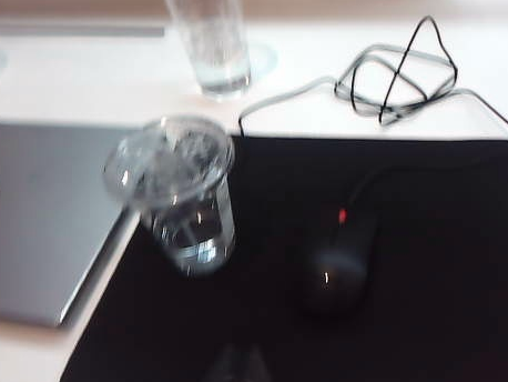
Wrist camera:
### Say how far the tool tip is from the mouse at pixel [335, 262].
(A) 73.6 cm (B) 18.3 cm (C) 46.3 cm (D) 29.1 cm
(D) 29.1 cm

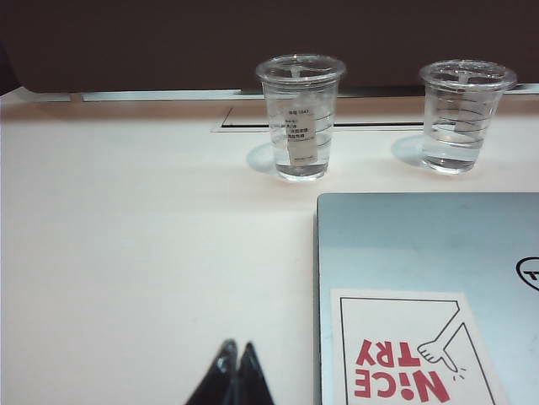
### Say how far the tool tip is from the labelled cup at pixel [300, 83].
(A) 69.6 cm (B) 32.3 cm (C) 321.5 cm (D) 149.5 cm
(B) 32.3 cm

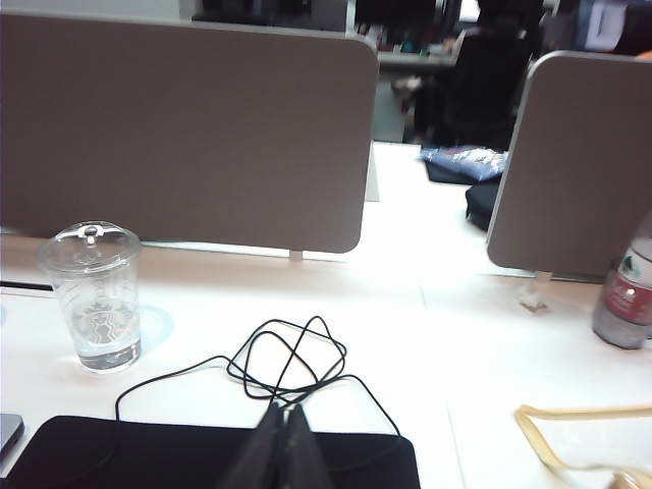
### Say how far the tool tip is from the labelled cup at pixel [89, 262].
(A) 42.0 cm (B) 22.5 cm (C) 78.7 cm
(A) 42.0 cm

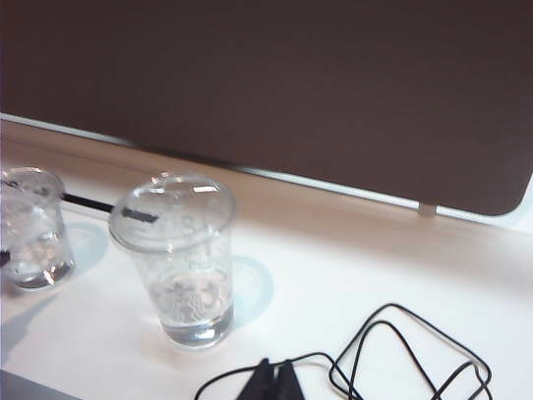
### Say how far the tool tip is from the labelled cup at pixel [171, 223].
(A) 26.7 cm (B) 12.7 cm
(A) 26.7 cm

